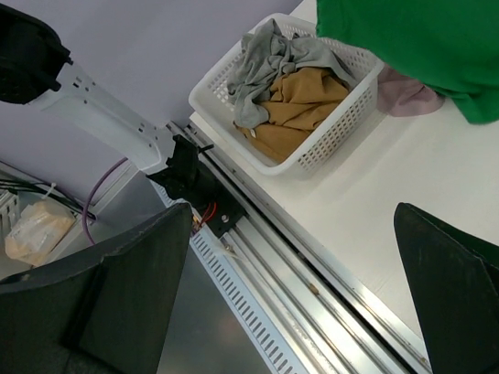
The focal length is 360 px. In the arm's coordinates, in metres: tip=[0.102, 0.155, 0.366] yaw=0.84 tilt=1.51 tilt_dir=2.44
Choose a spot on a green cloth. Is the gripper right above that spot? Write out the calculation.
Green cloth: pixel (479, 17)
Where the gripper would land: (438, 342)
Gap right in the image: about 0.146 m
Gap up in the image: about 0.303 m
Image right, in the arm's axes = (cos(yaw), sin(yaw)) = (cos(0.84), sin(0.84)) = (0.667, 0.745)
Image up, in the arm's axes = (-sin(yaw), cos(yaw)) = (-0.745, 0.667)
Move = gap right * image right + gap up * image up = 0.146 * (0.667, 0.745) + 0.303 * (-0.745, 0.667) = (-0.128, 0.311) m
Goal = tip + move = (0.102, 0.155) + (-0.128, 0.311) = (-0.026, 0.466) m
Length of the move = sqrt((-0.128)^2 + 0.311^2) = 0.336 m
Lined up (within 0.02 m)? 0.336 >= 0.02, so no
